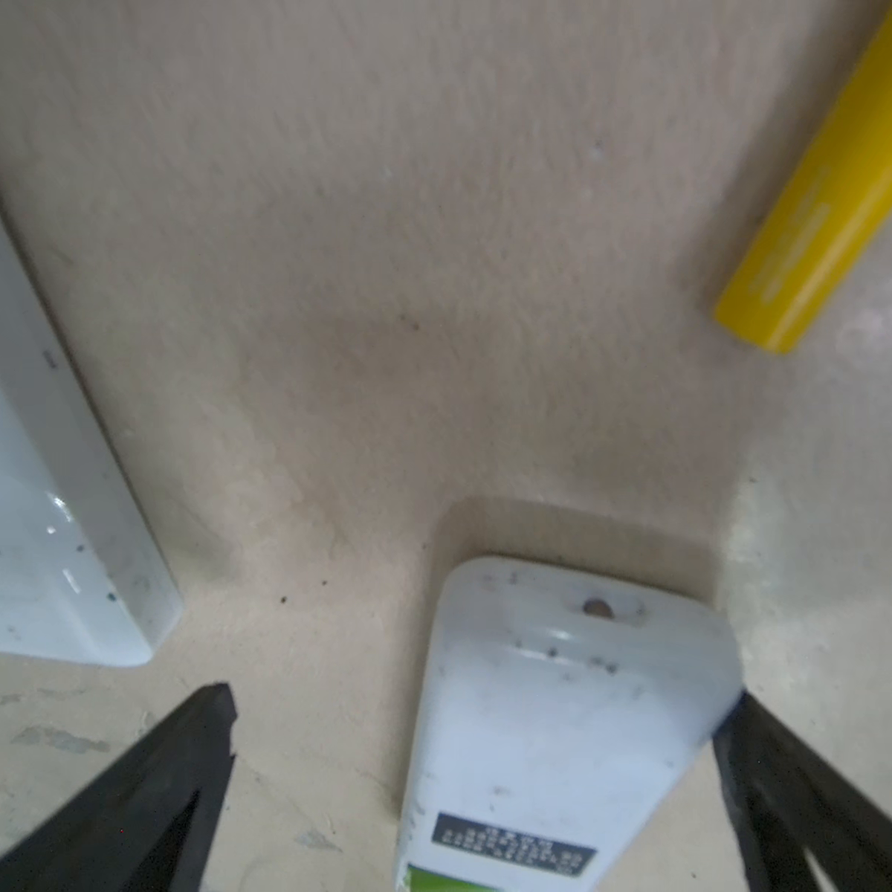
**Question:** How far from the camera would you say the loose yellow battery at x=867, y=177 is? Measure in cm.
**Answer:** 5.0

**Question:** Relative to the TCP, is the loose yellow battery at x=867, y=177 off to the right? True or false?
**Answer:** true

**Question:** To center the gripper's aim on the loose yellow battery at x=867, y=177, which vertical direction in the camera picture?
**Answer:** up

